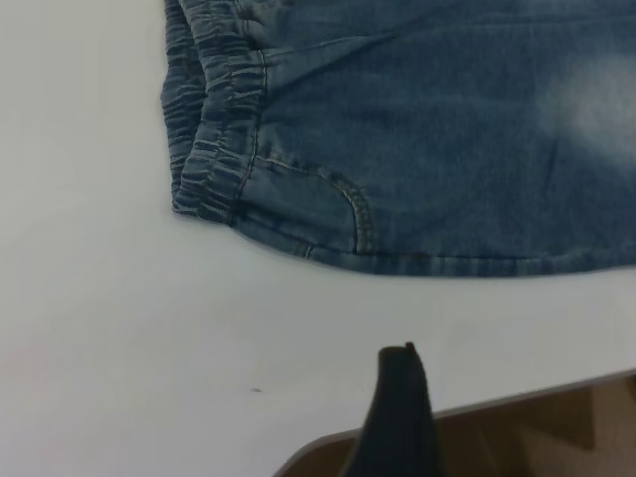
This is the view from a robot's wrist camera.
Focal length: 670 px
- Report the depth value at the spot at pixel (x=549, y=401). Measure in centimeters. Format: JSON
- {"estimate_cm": 41.1}
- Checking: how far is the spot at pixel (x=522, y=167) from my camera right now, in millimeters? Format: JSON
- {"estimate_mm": 465}
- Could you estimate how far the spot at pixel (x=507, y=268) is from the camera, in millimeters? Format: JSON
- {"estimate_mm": 448}
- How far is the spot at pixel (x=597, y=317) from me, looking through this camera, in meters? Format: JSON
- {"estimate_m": 0.436}
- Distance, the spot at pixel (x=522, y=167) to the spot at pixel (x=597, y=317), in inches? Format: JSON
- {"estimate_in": 4.4}
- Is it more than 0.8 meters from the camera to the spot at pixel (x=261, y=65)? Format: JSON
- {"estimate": false}
